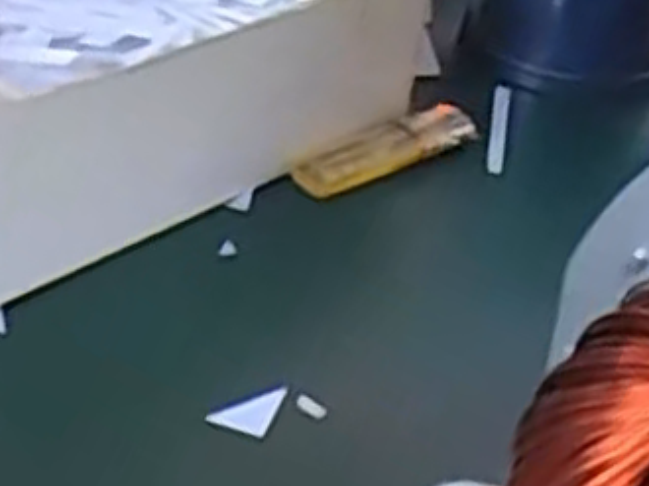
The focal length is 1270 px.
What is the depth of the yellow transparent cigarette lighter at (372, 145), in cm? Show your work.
Edges: (296, 185), (469, 115)
Real size ~ 7.6 cm
Apparent size = sqrt((469 - 296)**2 + (185 - 115)**2) = 187 px
Distance from the camera = focal length * real size / apparent size = 1270 * 7.6 / 187 = 51.6 cm
